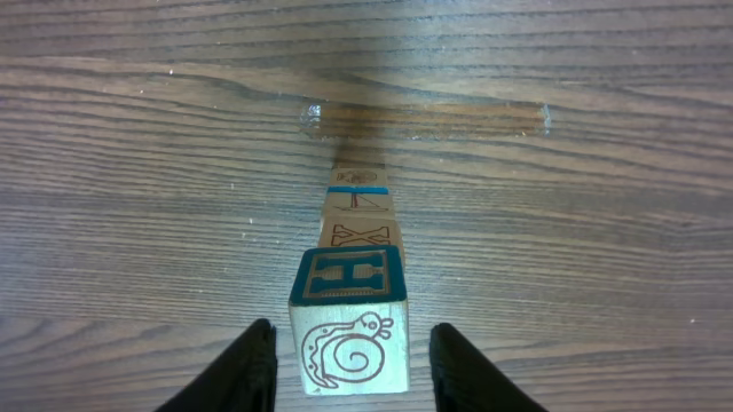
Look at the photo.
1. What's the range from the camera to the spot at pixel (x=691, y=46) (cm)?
17.8
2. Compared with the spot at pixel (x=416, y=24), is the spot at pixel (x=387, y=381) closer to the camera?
Yes.
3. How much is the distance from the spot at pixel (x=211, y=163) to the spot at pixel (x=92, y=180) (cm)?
7.0
